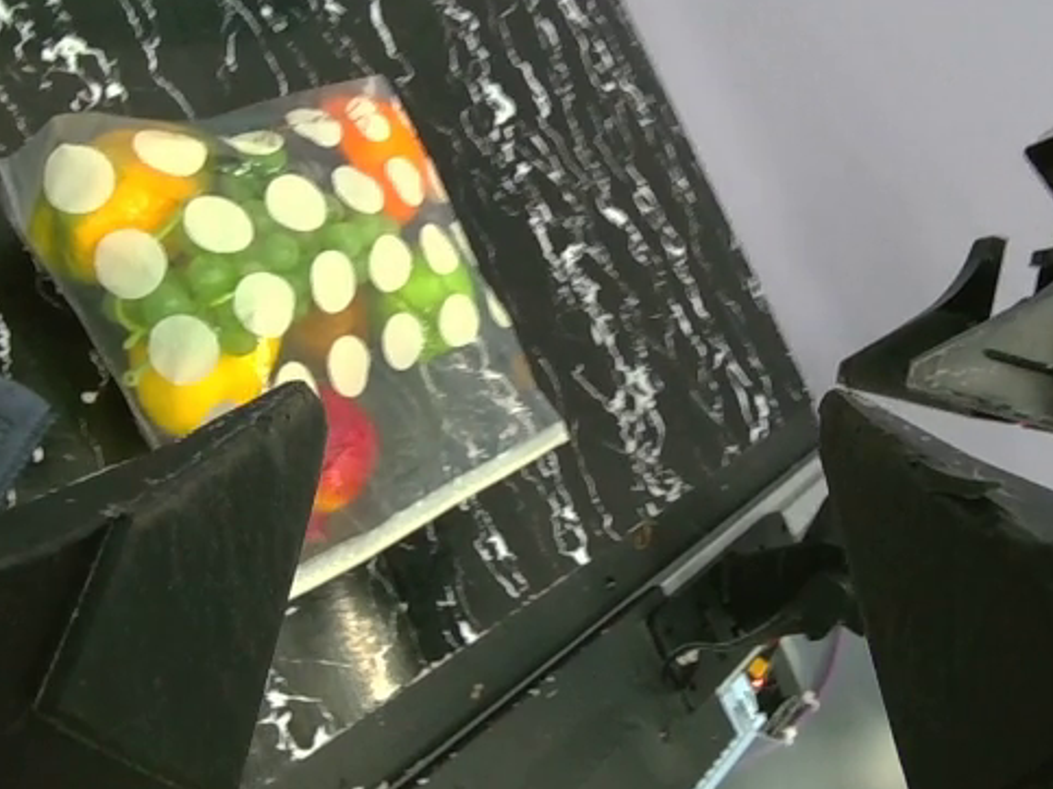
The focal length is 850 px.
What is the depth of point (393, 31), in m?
0.639
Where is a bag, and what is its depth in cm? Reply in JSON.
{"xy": [238, 253], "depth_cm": 37.0}
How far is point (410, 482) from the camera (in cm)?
44.8
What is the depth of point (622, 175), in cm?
77.5
